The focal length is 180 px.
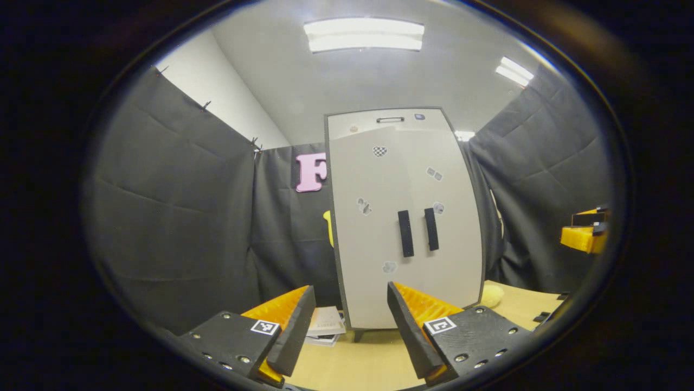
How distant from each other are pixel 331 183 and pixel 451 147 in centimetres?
52.0

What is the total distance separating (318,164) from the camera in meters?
1.281

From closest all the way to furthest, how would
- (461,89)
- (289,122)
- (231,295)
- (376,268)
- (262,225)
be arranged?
(376,268) < (231,295) < (262,225) < (461,89) < (289,122)

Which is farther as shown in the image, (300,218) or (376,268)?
(300,218)

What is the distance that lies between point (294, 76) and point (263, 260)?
8.245 ft

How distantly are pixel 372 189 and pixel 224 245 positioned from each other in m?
0.847

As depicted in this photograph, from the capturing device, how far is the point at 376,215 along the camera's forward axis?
1.880ft

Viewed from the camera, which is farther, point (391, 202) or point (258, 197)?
point (258, 197)

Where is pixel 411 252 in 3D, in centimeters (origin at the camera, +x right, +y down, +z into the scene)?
(20.8, 19.7, 51.2)

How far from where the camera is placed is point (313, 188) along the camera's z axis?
3.972 ft

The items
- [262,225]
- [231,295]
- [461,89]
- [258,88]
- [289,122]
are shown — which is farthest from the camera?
[289,122]

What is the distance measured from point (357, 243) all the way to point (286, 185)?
84.2cm

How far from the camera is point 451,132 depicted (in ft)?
1.984

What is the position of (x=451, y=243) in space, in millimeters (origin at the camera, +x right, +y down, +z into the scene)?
(367, 174, 510)

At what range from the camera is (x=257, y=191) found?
1.146 meters

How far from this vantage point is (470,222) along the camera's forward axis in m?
0.517

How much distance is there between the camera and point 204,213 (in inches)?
26.50

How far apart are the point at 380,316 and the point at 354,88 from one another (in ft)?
9.075

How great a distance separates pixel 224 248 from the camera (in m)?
0.743

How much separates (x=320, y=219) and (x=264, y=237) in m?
0.400

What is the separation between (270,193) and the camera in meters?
1.167

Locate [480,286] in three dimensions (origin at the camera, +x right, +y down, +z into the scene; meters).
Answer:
(0.517, 0.385, 0.439)

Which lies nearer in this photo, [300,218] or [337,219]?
[337,219]
